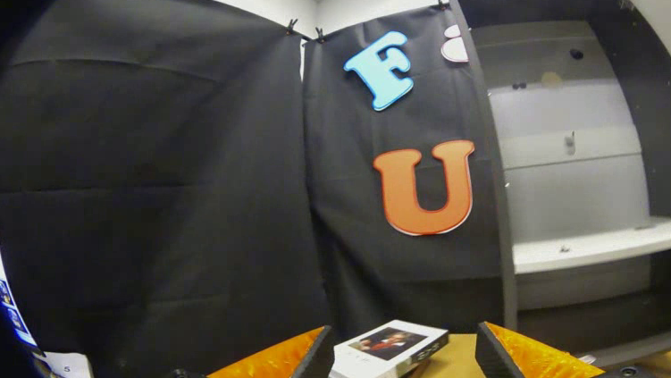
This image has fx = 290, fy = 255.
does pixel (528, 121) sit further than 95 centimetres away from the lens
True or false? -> False.
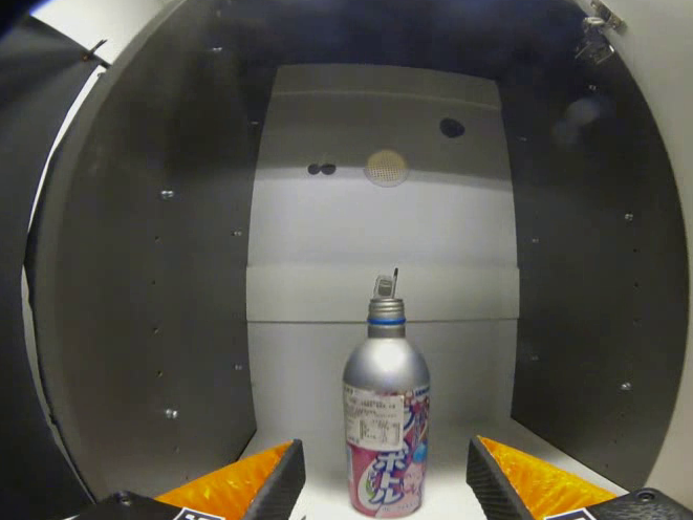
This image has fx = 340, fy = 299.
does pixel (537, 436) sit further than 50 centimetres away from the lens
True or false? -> False.
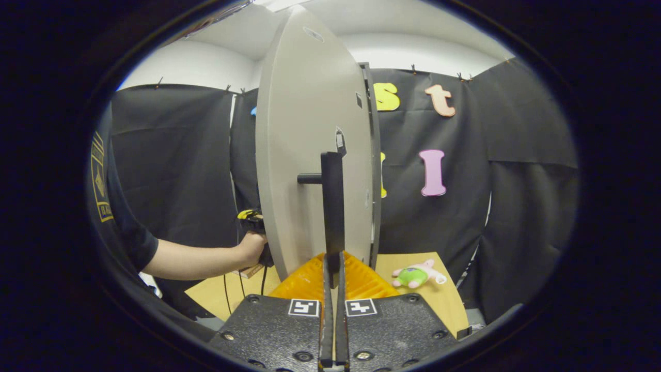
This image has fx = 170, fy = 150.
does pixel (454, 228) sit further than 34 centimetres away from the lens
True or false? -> True.
